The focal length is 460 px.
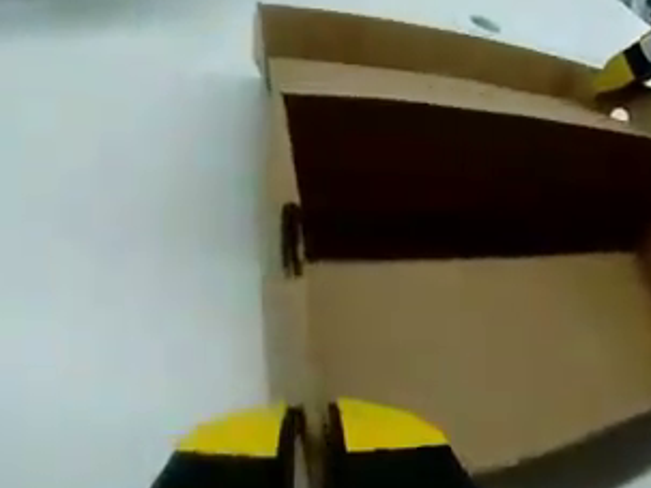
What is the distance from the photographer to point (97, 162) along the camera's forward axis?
0.842ft

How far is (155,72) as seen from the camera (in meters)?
0.32

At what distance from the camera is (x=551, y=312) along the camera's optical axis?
23.3 cm

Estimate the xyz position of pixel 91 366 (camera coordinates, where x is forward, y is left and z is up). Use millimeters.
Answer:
(185, 107, -59)

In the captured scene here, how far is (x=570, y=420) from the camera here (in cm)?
19.2

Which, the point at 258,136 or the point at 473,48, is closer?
the point at 258,136

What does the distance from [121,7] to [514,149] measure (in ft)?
1.29

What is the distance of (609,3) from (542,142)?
3.364ft

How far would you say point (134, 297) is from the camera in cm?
21.1

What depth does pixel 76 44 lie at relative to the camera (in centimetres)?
33.1

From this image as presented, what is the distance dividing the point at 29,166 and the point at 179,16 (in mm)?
227

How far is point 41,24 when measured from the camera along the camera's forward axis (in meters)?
0.34

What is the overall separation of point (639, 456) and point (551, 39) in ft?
1.81

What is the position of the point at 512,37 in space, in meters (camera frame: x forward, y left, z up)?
(0.504, -0.243, 0.259)

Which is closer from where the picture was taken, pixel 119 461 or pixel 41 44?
pixel 119 461

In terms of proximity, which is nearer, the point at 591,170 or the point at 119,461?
the point at 119,461

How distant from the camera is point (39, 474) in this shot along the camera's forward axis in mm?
150

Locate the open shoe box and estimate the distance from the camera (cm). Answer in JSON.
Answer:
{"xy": [514, 271], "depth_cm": 24.6}
